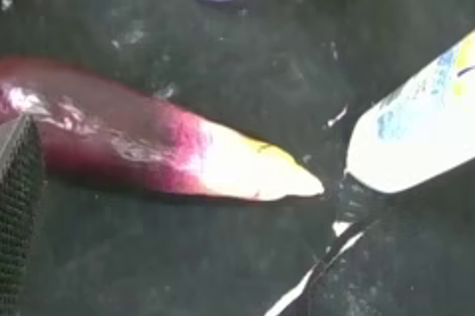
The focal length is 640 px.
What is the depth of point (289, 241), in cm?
32.0
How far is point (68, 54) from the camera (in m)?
0.318
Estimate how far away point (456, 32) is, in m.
0.401
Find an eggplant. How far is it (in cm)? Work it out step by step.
Position in the image: (122, 138)
Opposite edges: (130, 183), (159, 100)
Size in pixels = √((159 - 130)² + (183 - 100)²) = 88 px
True size ≈ 3.9 cm
Depth = focal length × true size / size in pixels = 640 × 3.9 / 88 = 28.4 cm
